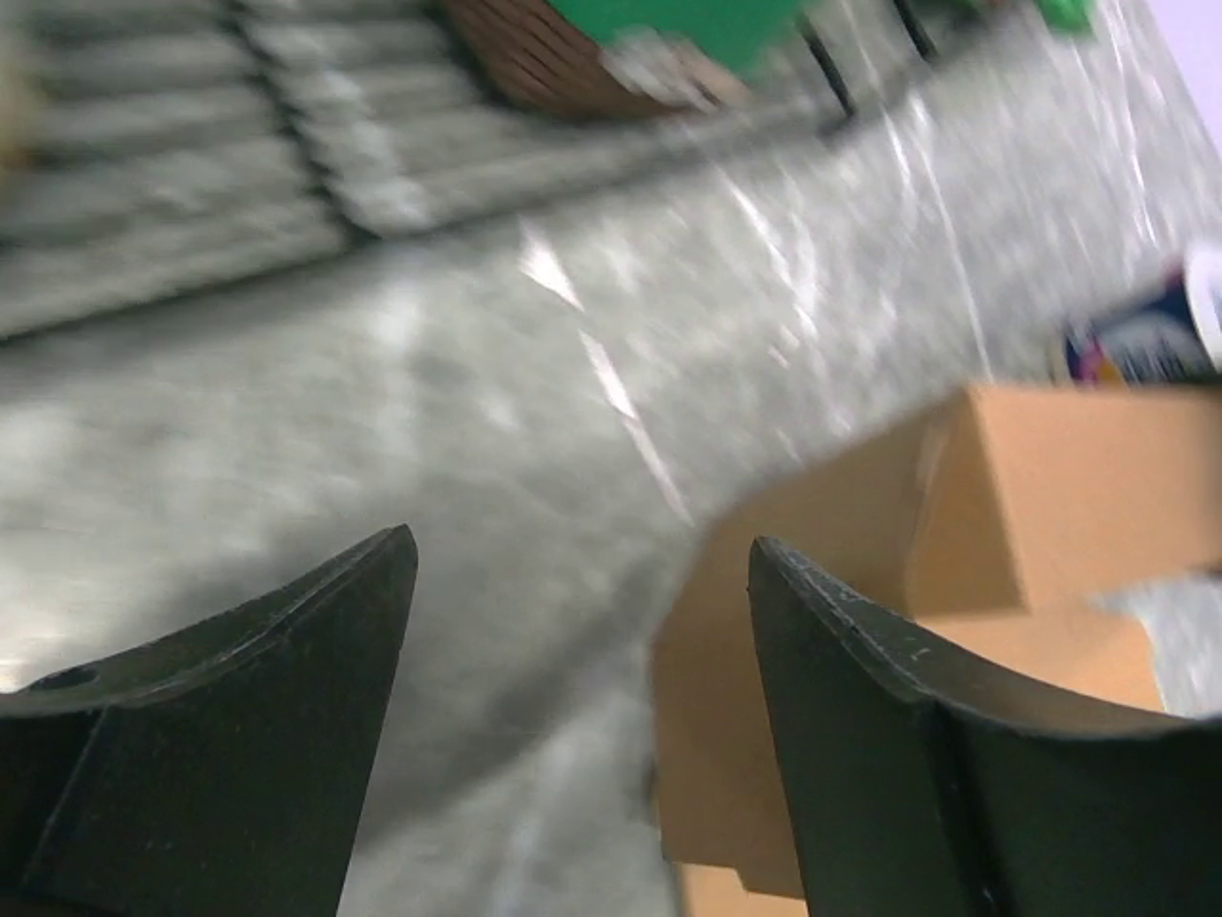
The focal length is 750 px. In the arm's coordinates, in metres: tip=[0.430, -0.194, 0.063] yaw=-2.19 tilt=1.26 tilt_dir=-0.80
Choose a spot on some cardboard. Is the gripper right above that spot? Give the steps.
Cardboard: pixel (1003, 505)
Spot straight below the gripper: (492, 585)
Offset right in the image ≈ 0.078 m
Offset up in the image ≈ 0.011 m
Image right, in the arm's axes = (cos(yaw), sin(yaw)) = (cos(-2.19), sin(-2.19)) = (-0.580, -0.814)
Image up, in the arm's axes = (-sin(yaw), cos(yaw)) = (0.814, -0.580)
Move = offset right * image right + offset up * image up = 0.078 * (-0.580, -0.814) + 0.011 * (0.814, -0.580) = (-0.036, -0.070) m
Target = tip + move = (0.430, -0.194) + (-0.036, -0.070) = (0.394, -0.264) m
Distance to move = sqrt((-0.036)^2 + (-0.070)^2) = 0.079 m
Lined up (within 0.02 m)? 0.079 >= 0.02, so no
